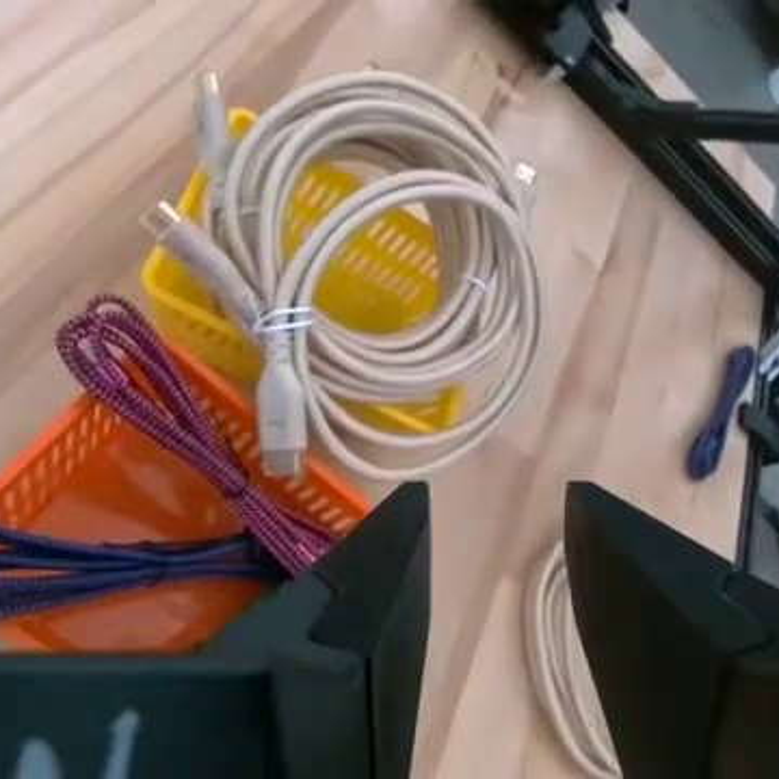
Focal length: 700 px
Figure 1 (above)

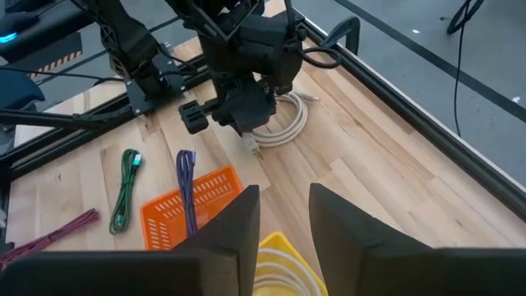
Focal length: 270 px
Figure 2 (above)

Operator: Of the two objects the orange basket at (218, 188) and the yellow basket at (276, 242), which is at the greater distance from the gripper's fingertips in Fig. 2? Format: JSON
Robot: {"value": "orange basket"}
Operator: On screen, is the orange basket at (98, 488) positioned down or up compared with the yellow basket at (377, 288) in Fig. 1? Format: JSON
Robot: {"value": "down"}
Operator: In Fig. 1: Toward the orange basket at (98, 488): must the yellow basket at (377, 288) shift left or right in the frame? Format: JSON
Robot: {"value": "left"}
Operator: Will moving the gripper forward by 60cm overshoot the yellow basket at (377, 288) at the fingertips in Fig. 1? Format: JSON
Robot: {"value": true}
